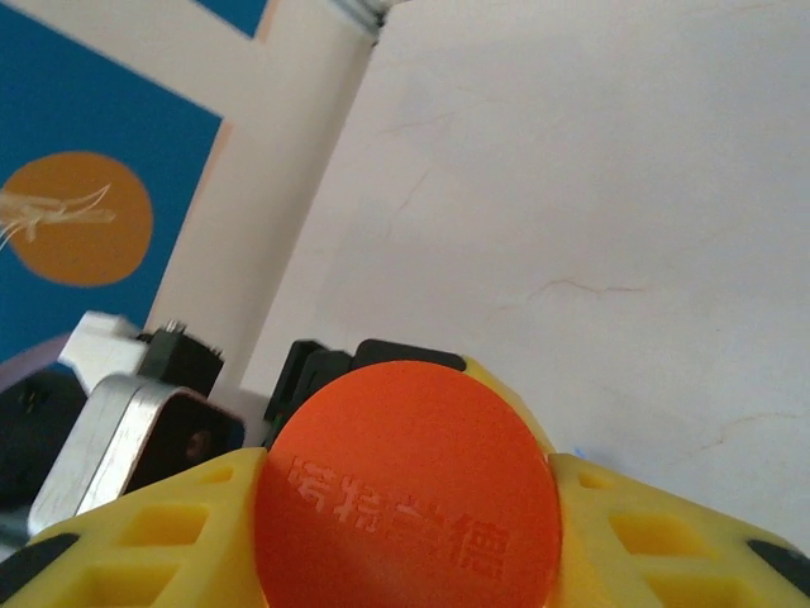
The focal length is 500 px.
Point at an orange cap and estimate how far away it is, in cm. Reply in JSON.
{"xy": [406, 494], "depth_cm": 7.4}
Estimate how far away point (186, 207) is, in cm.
65.8
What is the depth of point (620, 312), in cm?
35.4
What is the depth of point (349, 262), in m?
0.595
